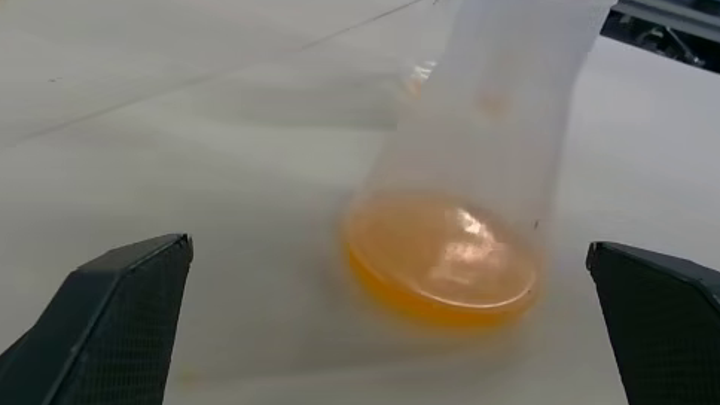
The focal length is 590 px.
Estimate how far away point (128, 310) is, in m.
0.073
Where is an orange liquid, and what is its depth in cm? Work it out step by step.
Position in the image: (470, 285)
Opposite edges: (342, 227), (535, 292)
Size in the image = √((535 - 342)² + (292 - 227)²) = 204 px
Actual size ≈ 8.5 cm
Depth = focal length · actual size / size in the image = 590 · 8.5 / 204 = 24.6 cm
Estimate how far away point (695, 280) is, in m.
0.072
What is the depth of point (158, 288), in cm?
8.5
